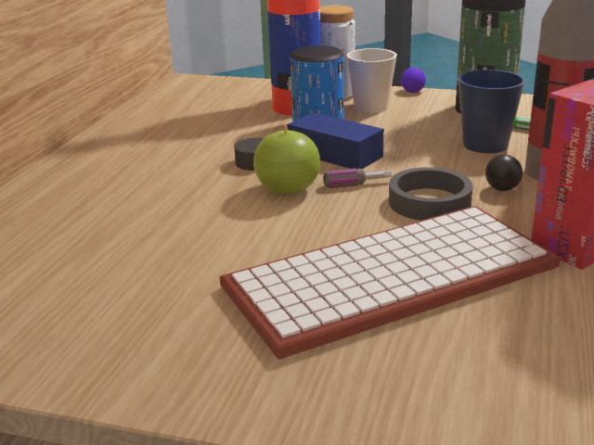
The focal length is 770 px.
Q1. What's the range from the camera to the block at pixel [342, 140]? Measure in mm. Reply in plain English.
A1. It's about 967 mm away.

Q2. What's the depth to the screwdriver at pixel [351, 177]? Measure in mm. Reply in plain English.
A2. It's 918 mm away.

Q3. Need depth of the surface at [225, 124] from the camera. Measure in mm. Reply in plain English.
A3. Its depth is about 1135 mm.

Q4. camera to the surface at [355, 63] distance pls
Measure in mm. Reply in plain English.
A4. 1126 mm from the camera.

Q5. What depth does the camera see the surface at [339, 286] at? Measure in mm. Reply in plain English.
A5. 698 mm, roughly.

Q6. Along the viewing direction, how far away is the surface at [293, 44]? Measure in mm. Reply in plain English.
A6. Somewhere near 1110 mm.

Q7. Please tell me the depth of the surface at [528, 276] as seen from the camera. Measure in mm. Reply in plain English.
A7. Close to 730 mm.

Q8. How far away does the surface at [539, 146] sit from the point where this was shot? Measure in mm. Reply in plain English.
A8. Maybe 911 mm.

